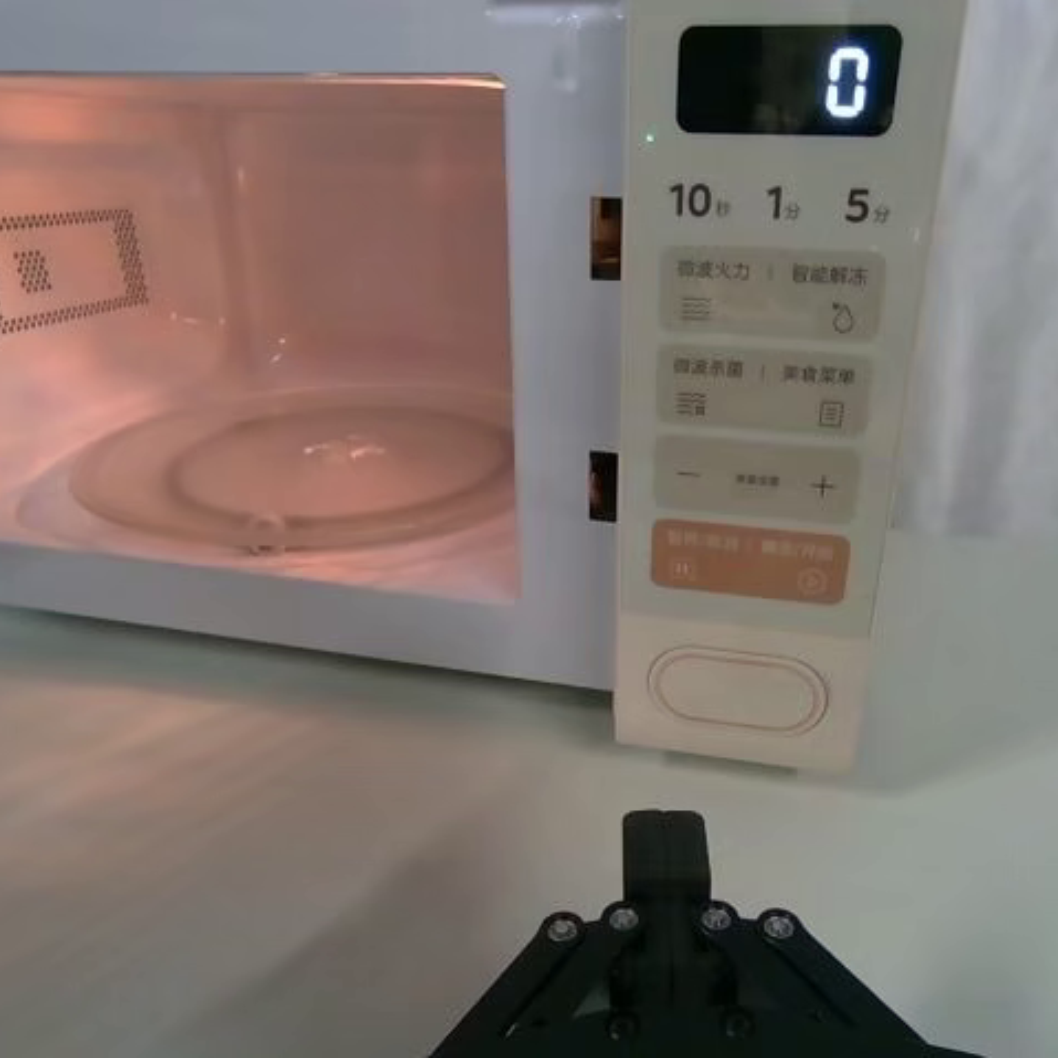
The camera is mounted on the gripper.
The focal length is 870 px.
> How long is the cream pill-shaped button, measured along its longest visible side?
About 57 millimetres.
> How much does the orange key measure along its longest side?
About 57 millimetres.
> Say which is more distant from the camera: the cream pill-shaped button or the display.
The cream pill-shaped button.
